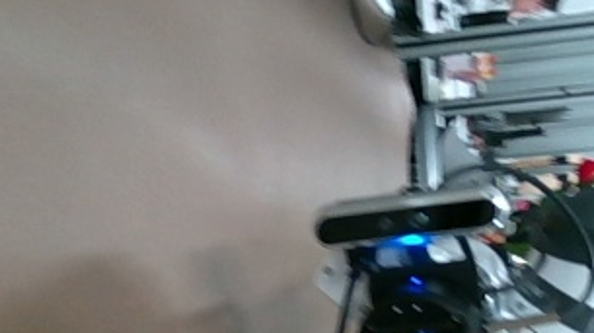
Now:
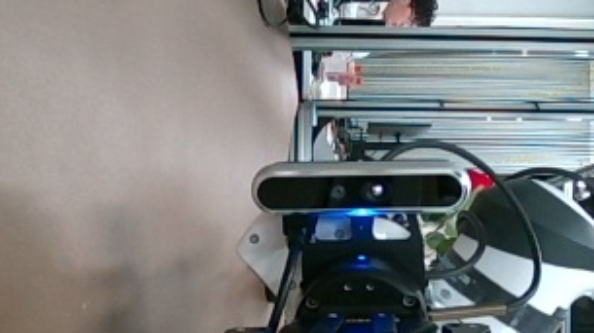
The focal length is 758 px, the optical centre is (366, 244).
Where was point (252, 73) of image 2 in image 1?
[356, 94]
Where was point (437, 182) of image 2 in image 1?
[475, 207]
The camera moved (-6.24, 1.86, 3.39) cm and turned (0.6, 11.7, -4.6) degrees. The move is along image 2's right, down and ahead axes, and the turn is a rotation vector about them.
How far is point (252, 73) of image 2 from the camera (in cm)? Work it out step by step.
Same point in image 1: (356, 94)
Lens distortion: small
With the camera's turn undone = (356, 94) rotated by (-0.6, -11.7, 4.6) degrees = (211, 92)
Disparity in x = 211 - 252 = -41 px
Pixels from centre = 211 - 366 = -155 px
Depth = (focal length · move right - pixels from centre · move ahead) / disparity = (758 · (-6.24) - (-155) · 3.39) / (-41) = (-4729.92 - (-525.45)) / (-41) = -4204.47 / (-41) = 102.5 cm
